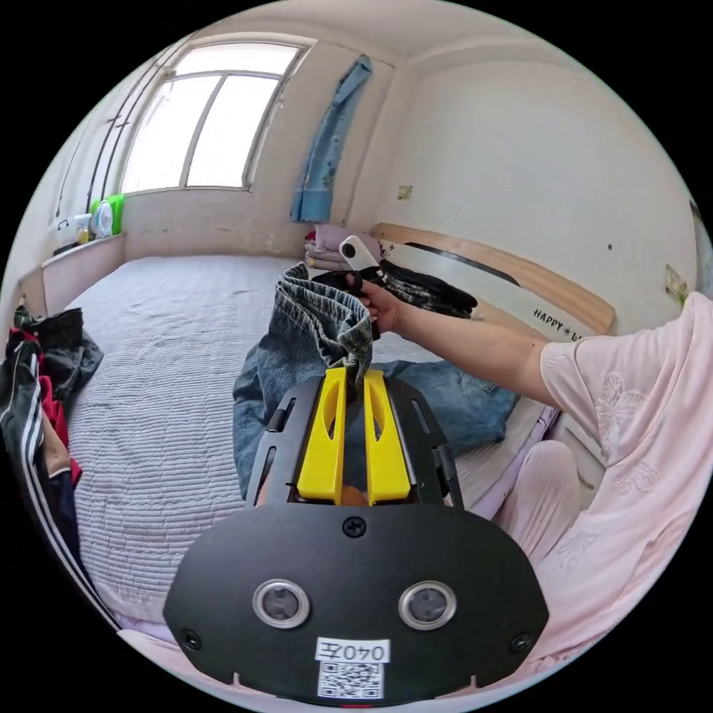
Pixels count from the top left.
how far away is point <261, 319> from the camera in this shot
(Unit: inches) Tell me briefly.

Approximately 25.0 in.

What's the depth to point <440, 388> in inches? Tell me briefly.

20.2 in from the camera.

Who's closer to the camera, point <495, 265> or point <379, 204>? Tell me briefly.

Point <495, 265> is closest.

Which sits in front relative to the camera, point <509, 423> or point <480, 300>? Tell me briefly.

Point <509, 423>.

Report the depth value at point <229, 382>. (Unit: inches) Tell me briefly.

It's 14.8 in away.

